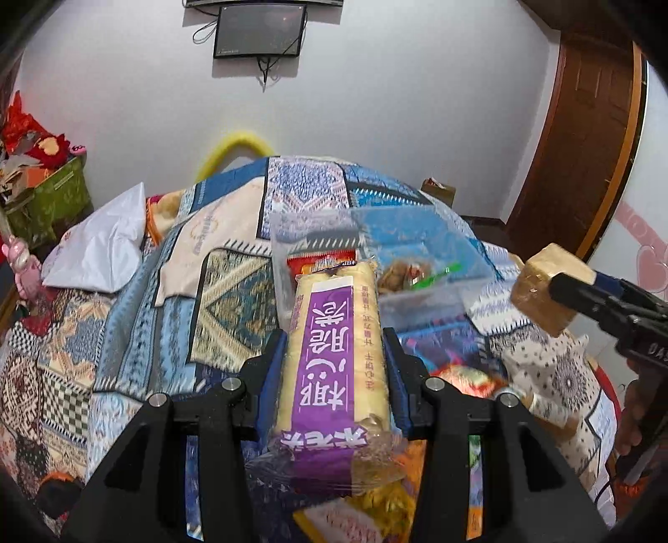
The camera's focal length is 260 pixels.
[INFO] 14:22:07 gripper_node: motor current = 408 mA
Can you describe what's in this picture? A black gripper is around a long, clear-wrapped food pack with a purple label, above a patterned cloth holding a clear plastic bin and other packets, with a pale wall and a brown door behind.
is the spot at (348, 454) more distant from the lens than the spot at (288, 139) no
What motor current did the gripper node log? 408 mA
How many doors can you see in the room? I can see one door.
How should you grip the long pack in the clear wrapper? Squeeze it gently from both sides, since the food inside could get crushed.
Give me the range from the camera to the spot at (258, 209). Tell me briefly. About 16.3 in from the camera.
Pick the nearer of the spot at (146, 325) and the long purple-labelled biscuit pack at (331, 334). Tell me briefly. The long purple-labelled biscuit pack at (331, 334), I think.
